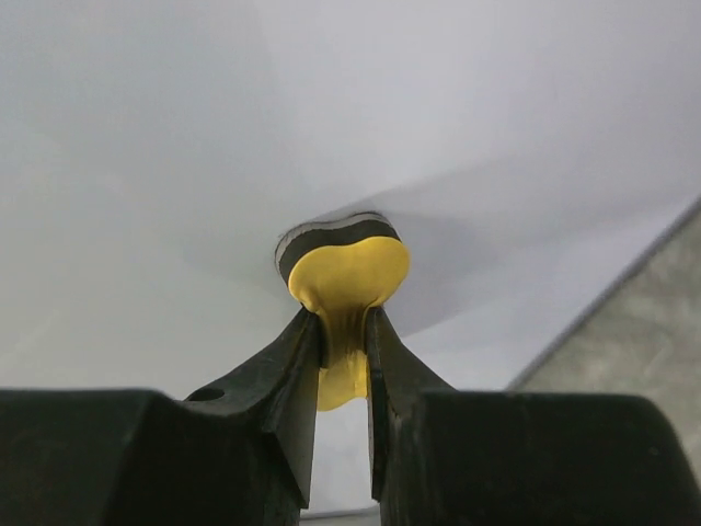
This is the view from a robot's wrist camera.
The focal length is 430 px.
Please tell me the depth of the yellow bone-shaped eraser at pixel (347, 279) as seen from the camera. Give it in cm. 12.9 centimeters
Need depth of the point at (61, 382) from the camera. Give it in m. 0.177 meters
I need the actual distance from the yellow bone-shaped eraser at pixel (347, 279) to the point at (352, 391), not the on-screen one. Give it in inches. 1.8 inches
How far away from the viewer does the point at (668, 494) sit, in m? 0.030 meters
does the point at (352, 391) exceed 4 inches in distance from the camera yes
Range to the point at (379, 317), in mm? 128 millimeters
